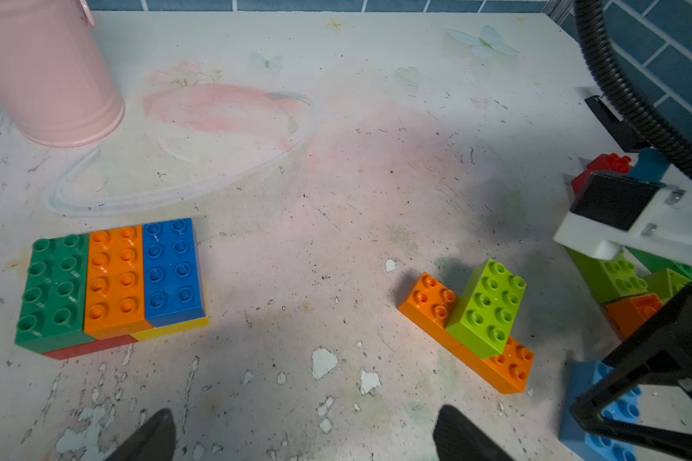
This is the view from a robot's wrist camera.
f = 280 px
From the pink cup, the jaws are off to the right as seen in the photo.
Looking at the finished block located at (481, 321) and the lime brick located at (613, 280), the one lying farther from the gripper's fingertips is the lime brick.
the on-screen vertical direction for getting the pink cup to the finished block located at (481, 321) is down
